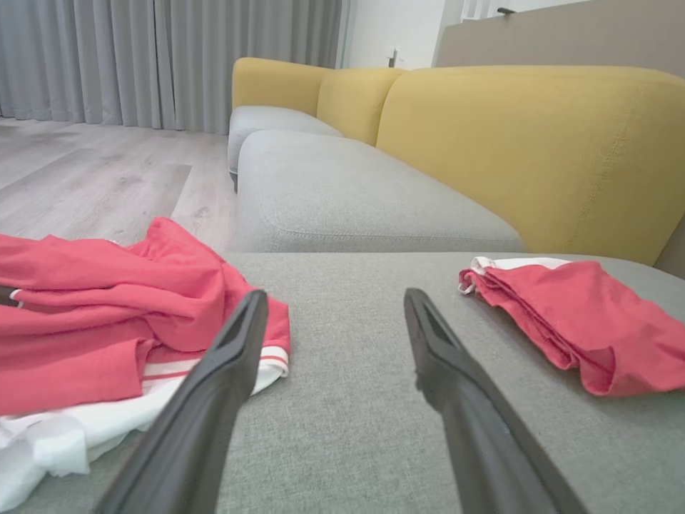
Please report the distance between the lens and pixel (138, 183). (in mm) I'd say 1681 millimeters.
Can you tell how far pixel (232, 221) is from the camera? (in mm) Maybe 1414 millimeters.
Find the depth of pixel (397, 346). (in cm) The depth is 25.4 centimeters.
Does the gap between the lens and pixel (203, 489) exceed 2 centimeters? Yes.
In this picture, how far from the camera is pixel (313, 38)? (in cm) 321.2 centimeters or so.
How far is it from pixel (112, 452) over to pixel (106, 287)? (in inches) My estimate is 4.0 inches.
